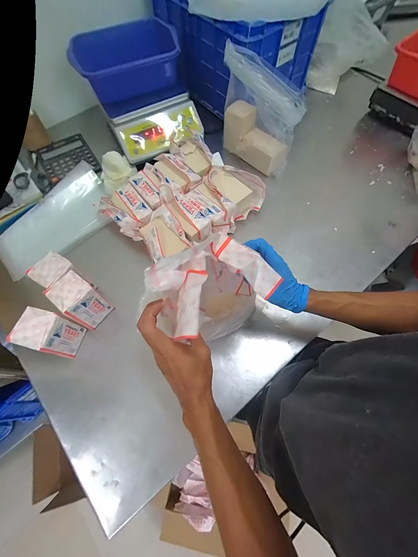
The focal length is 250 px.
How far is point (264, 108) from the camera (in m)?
0.607
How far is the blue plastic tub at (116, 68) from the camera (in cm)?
71.5
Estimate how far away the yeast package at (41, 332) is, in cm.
49.5
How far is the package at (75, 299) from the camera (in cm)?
52.3
